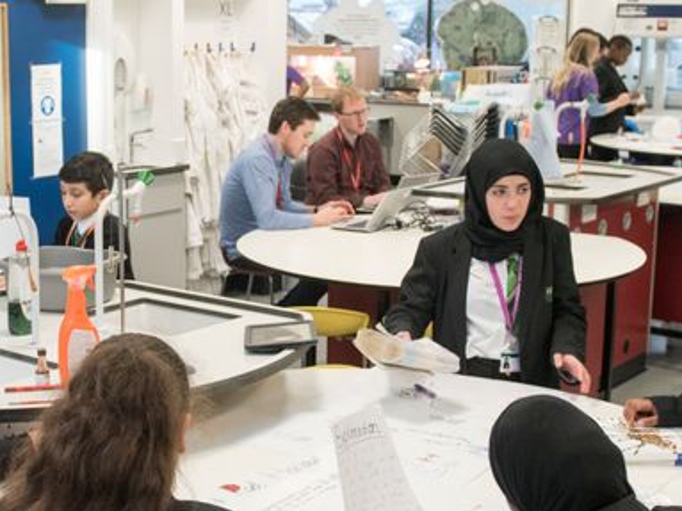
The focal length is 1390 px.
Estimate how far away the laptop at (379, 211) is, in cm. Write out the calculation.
Endpoints: (349, 231), (410, 189)
Actual size ≈ 30.7 cm
Size in pixels = √((410 - 349)² + (231 - 189)²) = 74 px
Depth = focal length · actual size / size in pixels = 1390 · 30.7 / 74 = 576.7 cm
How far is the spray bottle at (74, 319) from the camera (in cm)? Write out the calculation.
Endpoints: (65, 268), (65, 387)
Actual size ≈ 26.2 cm
Size in pixels = 387 - 268 = 119 px
Depth = focal length · actual size / size in pixels = 1390 · 26.2 / 119 = 306.0 cm
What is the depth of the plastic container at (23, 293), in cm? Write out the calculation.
Endpoints: (20, 238), (24, 336)
Actual size ≈ 25.2 cm
Size in pixels = √((24 - 20)² + (336 - 238)²) = 98 px
Depth = focal length · actual size / size in pixels = 1390 · 25.2 / 98 = 357.4 cm
